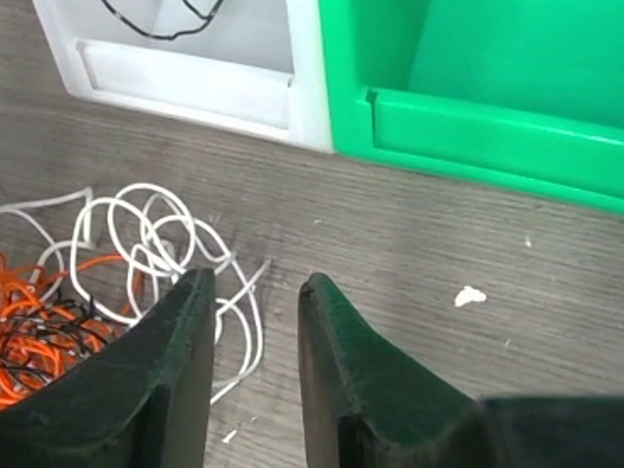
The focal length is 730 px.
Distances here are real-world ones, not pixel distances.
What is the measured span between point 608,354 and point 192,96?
16.7 centimetres

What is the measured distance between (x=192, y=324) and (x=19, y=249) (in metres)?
0.25

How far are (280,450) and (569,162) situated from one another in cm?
14.7

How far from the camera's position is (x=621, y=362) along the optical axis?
241mm

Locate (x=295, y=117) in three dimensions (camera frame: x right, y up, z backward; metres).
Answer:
(-0.006, 0.040, -0.246)

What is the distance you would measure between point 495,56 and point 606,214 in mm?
67

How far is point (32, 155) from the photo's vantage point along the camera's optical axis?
336 millimetres

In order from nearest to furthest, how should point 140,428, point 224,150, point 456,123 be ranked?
point 140,428, point 456,123, point 224,150

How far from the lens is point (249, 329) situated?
28.6cm

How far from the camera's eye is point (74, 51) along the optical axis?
27.5 centimetres

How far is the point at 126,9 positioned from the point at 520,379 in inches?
8.27

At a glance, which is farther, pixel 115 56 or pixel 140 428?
pixel 115 56

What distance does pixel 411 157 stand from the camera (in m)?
0.24

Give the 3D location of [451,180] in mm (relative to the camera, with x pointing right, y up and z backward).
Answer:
(50, 19, -267)

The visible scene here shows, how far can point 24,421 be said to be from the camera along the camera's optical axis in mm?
70

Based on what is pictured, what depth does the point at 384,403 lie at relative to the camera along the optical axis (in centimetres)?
8.2

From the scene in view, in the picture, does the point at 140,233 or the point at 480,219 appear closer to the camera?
the point at 480,219

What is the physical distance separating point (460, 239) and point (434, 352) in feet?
0.13

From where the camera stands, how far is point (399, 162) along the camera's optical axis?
241 millimetres

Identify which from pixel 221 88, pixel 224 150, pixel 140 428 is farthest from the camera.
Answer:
pixel 224 150

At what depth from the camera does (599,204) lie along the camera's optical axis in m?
0.22

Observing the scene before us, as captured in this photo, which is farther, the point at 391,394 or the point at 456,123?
the point at 456,123

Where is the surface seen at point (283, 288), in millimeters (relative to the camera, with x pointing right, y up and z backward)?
(-11, -21, -284)
